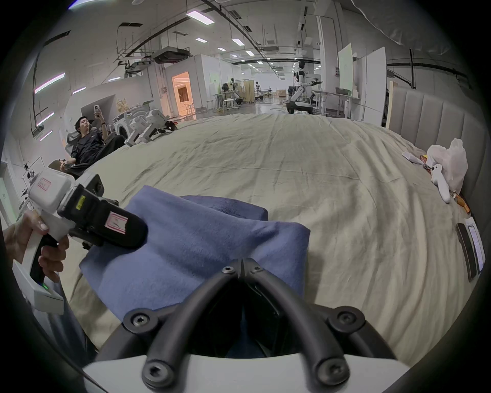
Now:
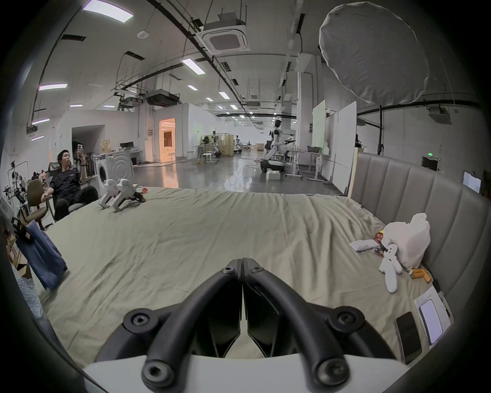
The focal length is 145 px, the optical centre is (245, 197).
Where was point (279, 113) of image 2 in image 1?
[300, 58]
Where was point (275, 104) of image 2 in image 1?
[294, 49]
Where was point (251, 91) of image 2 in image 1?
[267, 37]
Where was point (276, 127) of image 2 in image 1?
[300, 68]
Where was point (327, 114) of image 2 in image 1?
[354, 58]
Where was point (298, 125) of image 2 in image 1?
[323, 69]
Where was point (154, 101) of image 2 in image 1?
[163, 59]
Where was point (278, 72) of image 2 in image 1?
[295, 16]
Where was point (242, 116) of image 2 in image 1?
[259, 62]
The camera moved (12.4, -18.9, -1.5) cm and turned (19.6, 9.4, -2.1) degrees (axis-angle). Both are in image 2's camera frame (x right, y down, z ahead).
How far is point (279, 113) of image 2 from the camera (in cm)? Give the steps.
In image 1: (300, 58)
Lens distortion: too large to triangulate
Estimated depth ≈ 620.8 cm
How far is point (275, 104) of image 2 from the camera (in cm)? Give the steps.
In image 1: (294, 49)
Lens distortion: too large to triangulate
Estimated depth ≈ 619.1 cm
